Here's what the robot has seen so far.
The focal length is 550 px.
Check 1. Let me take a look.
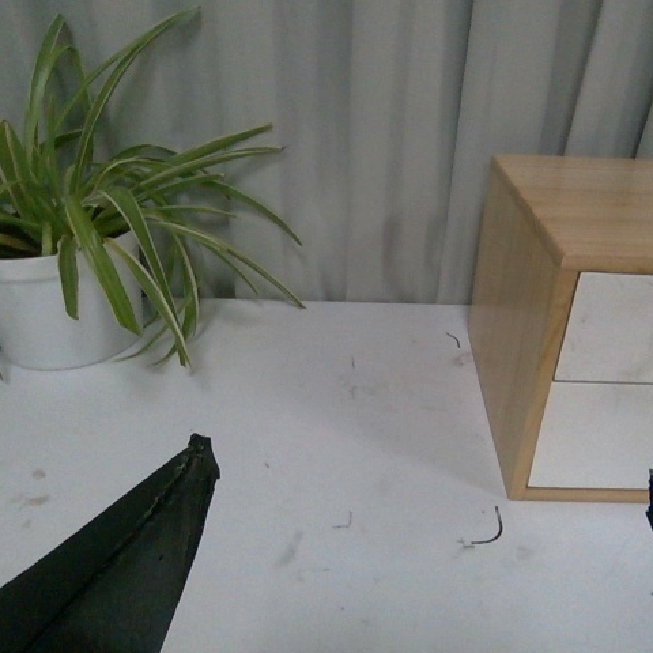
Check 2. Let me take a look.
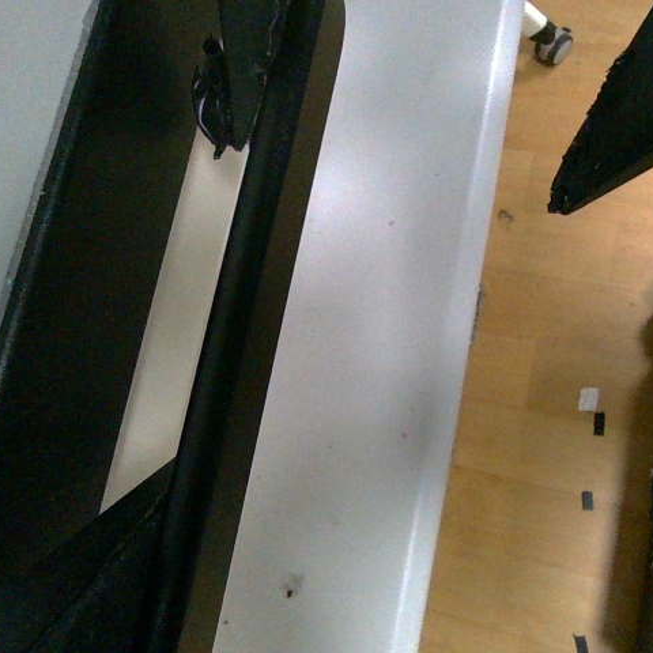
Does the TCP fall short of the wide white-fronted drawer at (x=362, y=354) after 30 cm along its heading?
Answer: no
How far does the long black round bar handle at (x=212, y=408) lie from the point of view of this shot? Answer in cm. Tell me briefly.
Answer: Roughly 7.8 cm.
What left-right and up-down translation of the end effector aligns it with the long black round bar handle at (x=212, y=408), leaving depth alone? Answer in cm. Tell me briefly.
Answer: That's 3.2 cm left and 2.1 cm up.
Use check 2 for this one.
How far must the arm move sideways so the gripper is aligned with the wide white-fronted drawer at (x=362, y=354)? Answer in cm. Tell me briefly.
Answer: Around 1.5 cm left.
